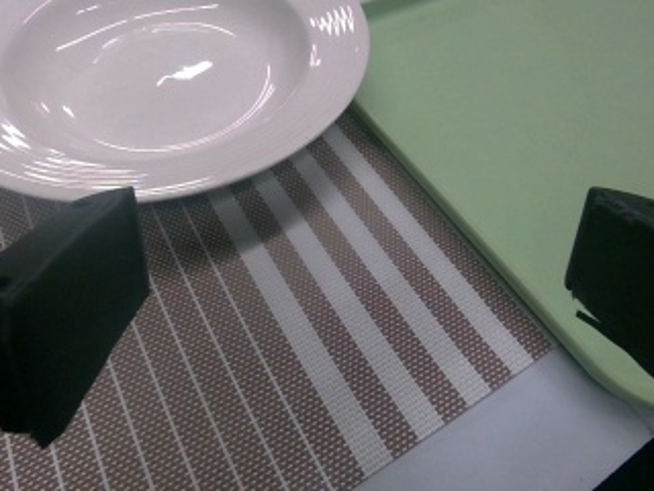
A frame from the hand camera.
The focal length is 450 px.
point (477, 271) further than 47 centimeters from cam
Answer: No.
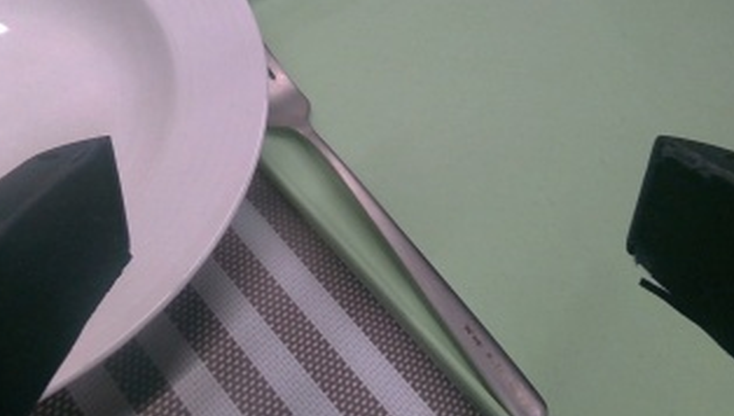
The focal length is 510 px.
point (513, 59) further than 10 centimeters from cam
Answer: Yes.
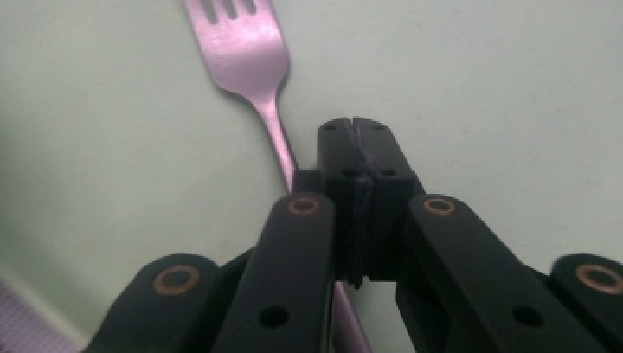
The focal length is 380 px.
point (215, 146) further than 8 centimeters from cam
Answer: Yes.
